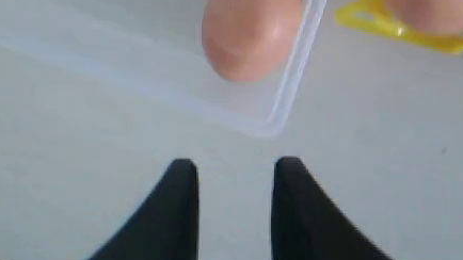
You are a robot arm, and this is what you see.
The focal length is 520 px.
[INFO] depth at the yellow tray at [365, 18] (meters): 0.218
[INFO] shift to point the jaws at the yellow tray at [365, 18] (meters; use signs: + is left and down): [-0.056, -0.011]
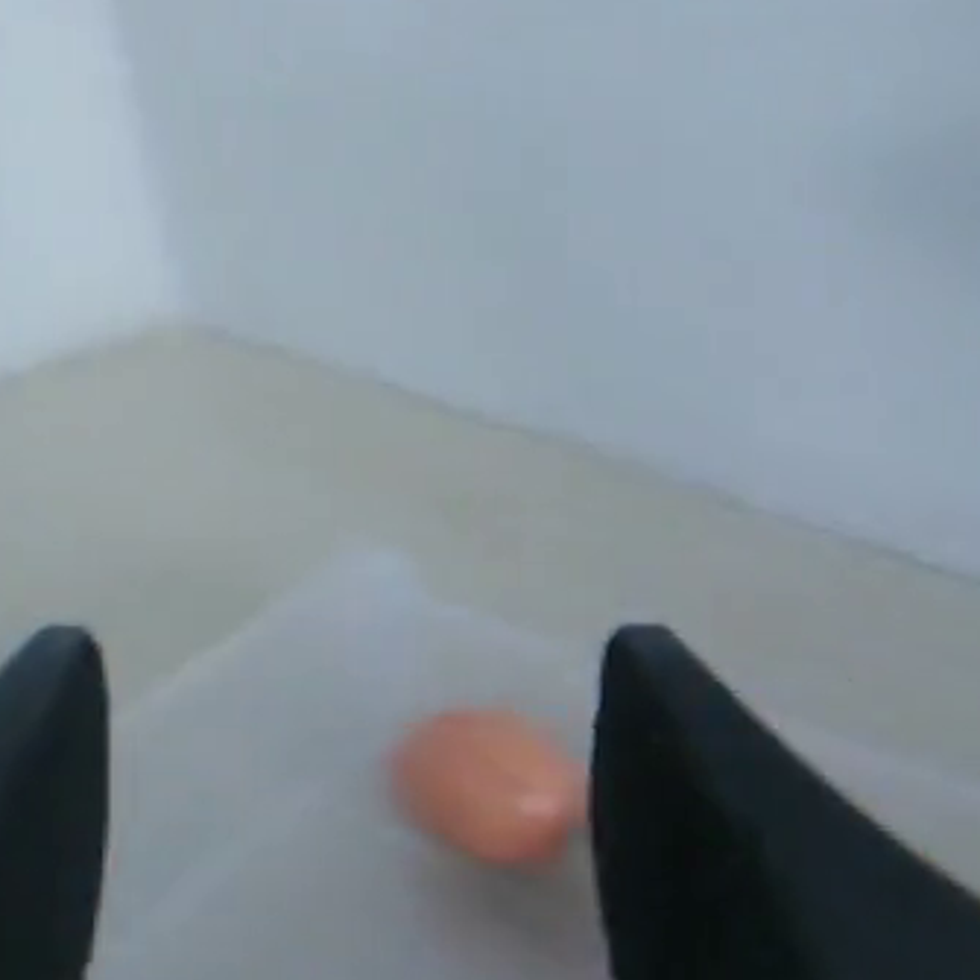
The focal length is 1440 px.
[INFO] depth at the box at [296, 960] (meters): 0.402
[INFO] shift to point the jaws at the box at [296, 960] (meters; positive means left and down): [0.019, 0.229]
